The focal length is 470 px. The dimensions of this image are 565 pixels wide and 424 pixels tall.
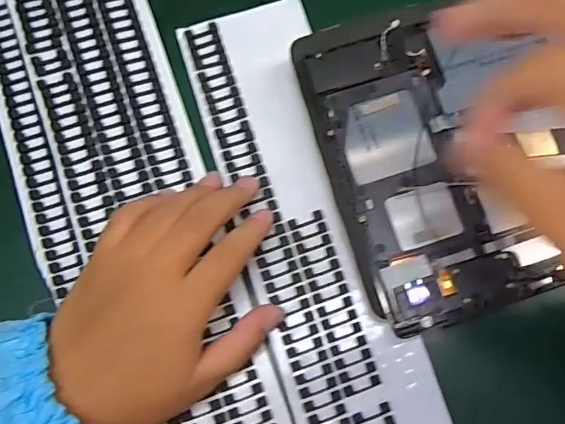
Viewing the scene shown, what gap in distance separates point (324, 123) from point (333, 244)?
0.202ft

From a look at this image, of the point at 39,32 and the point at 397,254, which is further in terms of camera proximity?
the point at 39,32

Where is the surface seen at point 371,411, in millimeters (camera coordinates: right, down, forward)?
(45, 99, 220)

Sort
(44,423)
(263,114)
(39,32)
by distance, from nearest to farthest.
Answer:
(44,423) < (263,114) < (39,32)

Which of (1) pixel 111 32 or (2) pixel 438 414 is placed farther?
(1) pixel 111 32

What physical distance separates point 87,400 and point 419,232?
160 millimetres

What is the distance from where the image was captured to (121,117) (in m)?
0.28

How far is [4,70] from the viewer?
0.30 meters

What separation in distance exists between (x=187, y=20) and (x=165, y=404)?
0.21 m

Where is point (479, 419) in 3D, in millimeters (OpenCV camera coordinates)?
(99, 104, 213)

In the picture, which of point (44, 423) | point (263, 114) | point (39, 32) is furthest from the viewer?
point (39, 32)

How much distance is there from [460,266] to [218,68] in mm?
174

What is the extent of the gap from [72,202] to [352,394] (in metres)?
0.18

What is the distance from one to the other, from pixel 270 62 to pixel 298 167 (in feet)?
0.21

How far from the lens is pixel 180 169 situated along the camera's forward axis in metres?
0.27

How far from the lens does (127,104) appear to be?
0.931ft

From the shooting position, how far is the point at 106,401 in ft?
0.66

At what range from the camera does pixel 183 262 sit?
220 millimetres

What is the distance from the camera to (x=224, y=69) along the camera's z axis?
28.4cm

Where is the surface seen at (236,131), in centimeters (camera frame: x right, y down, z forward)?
(-2.2, -4.2, 27.2)

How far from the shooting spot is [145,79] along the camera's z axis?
0.947 feet

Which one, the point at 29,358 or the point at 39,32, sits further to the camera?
the point at 39,32

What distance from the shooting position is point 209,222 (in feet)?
0.77
